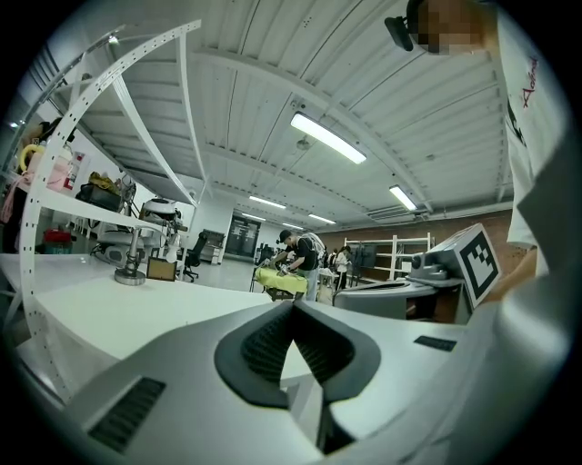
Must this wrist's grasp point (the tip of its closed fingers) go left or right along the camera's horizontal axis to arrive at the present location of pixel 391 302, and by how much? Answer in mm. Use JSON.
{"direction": "right", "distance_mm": 88}

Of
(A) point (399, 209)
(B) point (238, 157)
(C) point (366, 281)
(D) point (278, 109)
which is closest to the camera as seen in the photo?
(D) point (278, 109)

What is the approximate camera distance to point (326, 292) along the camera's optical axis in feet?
10.864

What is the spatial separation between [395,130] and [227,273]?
505.5cm

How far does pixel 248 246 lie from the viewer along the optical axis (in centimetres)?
472.5

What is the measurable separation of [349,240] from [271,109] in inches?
182.66

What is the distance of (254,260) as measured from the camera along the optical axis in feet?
15.512

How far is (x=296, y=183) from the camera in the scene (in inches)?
123.70

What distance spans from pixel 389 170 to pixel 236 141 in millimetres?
3029

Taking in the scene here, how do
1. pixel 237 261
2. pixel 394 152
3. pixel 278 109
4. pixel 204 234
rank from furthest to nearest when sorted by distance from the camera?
pixel 237 261
pixel 204 234
pixel 394 152
pixel 278 109

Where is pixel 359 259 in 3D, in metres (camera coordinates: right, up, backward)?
(2.224, -0.910, -4.062)

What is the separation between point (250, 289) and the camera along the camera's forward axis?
105.84 inches

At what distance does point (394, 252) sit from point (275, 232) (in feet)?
12.725

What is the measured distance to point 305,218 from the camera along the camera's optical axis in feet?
16.990

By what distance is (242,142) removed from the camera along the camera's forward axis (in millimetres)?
2296

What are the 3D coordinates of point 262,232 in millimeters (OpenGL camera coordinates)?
(-973, -74, -4789)

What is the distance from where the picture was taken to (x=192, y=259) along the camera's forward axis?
8.522 ft

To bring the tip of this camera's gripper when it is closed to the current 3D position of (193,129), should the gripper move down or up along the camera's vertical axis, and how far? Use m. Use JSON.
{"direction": "up", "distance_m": 0.909}

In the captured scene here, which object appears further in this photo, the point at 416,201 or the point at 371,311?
the point at 416,201

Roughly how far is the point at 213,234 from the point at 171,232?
3973mm

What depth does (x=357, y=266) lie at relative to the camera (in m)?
4.068

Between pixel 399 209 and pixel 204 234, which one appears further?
pixel 399 209

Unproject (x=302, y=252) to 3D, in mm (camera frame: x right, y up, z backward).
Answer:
(167, -296, -1816)

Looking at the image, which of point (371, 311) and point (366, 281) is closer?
point (371, 311)

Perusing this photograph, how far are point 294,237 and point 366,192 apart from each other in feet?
8.449

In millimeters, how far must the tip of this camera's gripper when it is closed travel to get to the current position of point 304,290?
1978

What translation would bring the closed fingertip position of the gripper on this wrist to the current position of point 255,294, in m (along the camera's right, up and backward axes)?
(-0.206, -0.321, -0.639)
